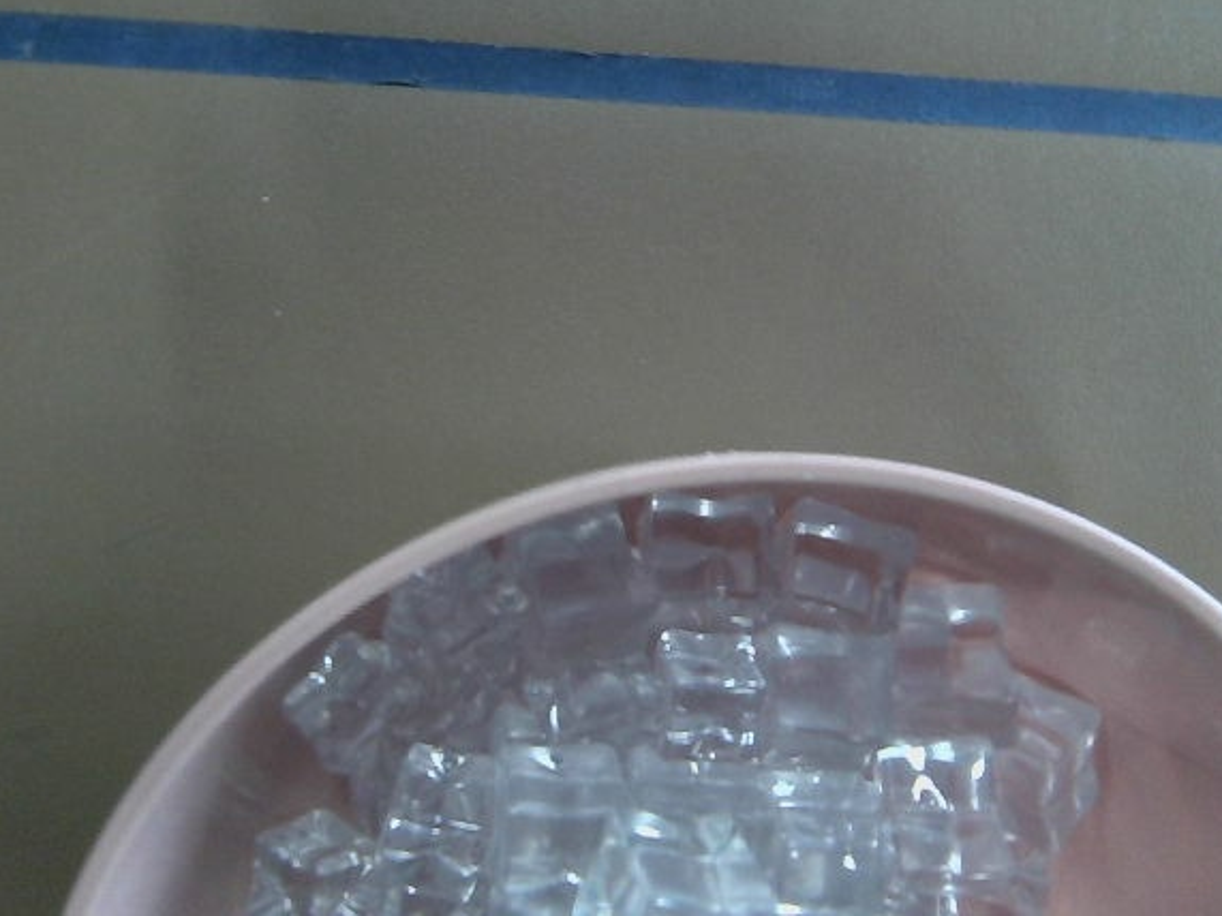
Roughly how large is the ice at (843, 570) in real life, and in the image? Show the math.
True size ≈ 2.4 cm
Endpoints: (774, 552), (899, 586)
Size in the image = sqrt((899 - 774)^2 + (586 - 552)^2) = 130 px
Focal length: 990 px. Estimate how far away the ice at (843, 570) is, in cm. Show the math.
Distance from the camera = focal length * true size / size in the image = 990 * 2.4 / 130 = 18.3 cm
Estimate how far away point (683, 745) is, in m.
0.18
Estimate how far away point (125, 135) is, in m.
0.21
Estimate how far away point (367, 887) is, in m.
0.19
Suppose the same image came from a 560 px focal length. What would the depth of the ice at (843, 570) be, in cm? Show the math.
Distance from the camera = focal length * true size / size in the image = 560 * 2.4 / 130 = 10.3 cm
